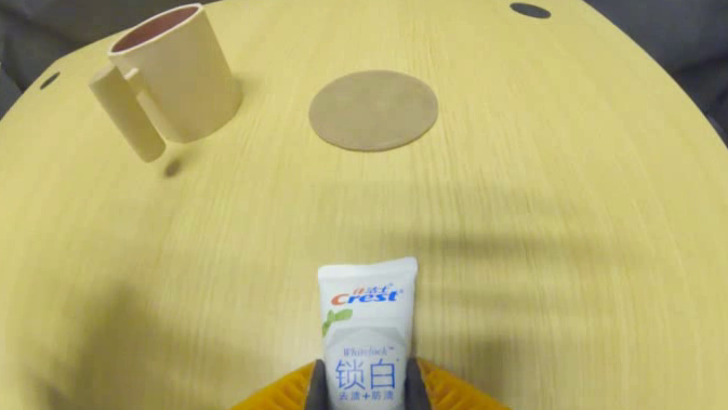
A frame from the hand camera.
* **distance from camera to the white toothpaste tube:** 0.14 metres.
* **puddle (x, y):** Not visible.
